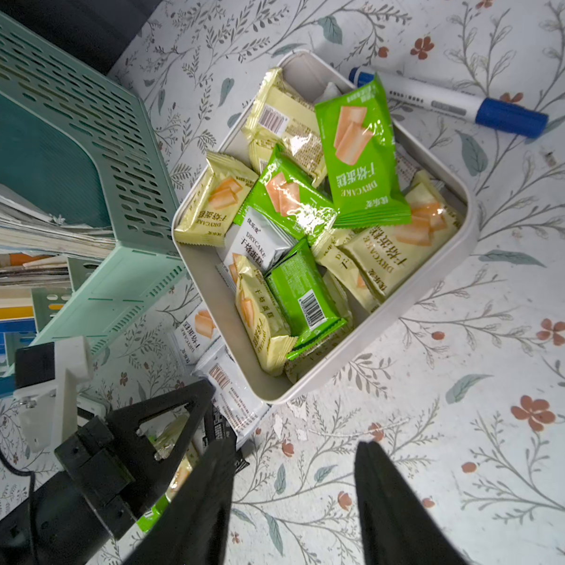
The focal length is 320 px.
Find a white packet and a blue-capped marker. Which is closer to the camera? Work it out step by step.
White packet: at (243, 408), depth ~ 28.1 cm
Blue-capped marker: at (497, 114), depth ~ 20.1 cm
Comparison: 20.1 < 28.1
Closer to the camera: blue-capped marker
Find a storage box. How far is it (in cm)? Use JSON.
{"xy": [309, 73], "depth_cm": 25.5}
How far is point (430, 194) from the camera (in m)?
0.199
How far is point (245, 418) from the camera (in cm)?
27.9
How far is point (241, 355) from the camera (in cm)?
24.5
